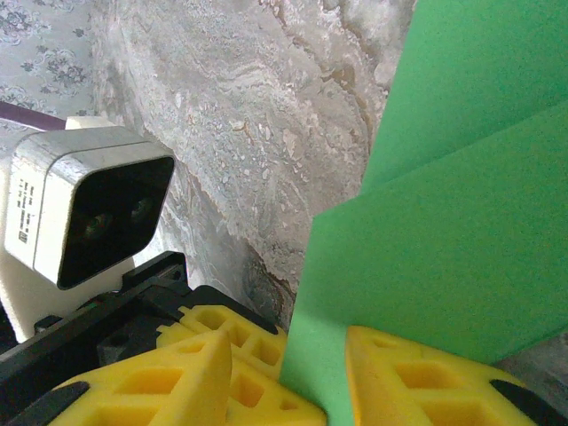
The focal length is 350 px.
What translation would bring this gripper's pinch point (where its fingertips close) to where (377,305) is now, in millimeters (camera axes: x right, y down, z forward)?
(22, -13, -9)

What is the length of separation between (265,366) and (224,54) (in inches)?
5.62

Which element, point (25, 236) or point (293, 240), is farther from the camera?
point (293, 240)

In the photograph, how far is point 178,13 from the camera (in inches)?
8.43

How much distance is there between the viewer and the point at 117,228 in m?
0.109

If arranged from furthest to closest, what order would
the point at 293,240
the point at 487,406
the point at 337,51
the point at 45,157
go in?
1. the point at 293,240
2. the point at 337,51
3. the point at 45,157
4. the point at 487,406

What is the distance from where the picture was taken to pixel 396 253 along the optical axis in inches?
3.09

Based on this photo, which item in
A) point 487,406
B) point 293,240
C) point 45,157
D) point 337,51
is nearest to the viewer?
point 487,406

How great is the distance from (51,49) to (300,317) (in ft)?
1.922

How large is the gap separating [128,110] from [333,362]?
325 mm

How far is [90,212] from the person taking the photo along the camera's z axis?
0.313 ft

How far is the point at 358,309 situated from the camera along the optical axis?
0.089 metres

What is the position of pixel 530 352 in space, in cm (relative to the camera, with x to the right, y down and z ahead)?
(5.2, 2.9, 7.2)

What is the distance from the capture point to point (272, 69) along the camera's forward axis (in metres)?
0.138

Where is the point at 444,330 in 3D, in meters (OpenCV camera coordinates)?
(0.035, 0.026, 0.075)

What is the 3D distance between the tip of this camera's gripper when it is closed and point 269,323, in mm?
49

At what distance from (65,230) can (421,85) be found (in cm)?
9.4

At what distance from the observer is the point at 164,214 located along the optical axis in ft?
0.880

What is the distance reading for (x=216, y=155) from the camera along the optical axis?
0.608 feet

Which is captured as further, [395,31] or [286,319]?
[286,319]

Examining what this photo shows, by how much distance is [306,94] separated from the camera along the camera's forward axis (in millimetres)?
123

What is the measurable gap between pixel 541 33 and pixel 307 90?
0.075 metres

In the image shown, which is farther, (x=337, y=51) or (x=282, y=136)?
(x=282, y=136)

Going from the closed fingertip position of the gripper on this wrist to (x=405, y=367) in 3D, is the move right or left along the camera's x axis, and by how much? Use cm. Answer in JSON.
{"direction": "right", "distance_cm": 2.4}

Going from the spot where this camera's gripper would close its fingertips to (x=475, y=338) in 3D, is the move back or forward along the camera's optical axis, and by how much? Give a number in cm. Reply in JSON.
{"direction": "back", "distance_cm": 2.2}

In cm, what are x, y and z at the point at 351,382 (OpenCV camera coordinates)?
(1.7, 4.3, 8.7)

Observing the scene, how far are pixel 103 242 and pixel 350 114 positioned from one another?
8.6 centimetres
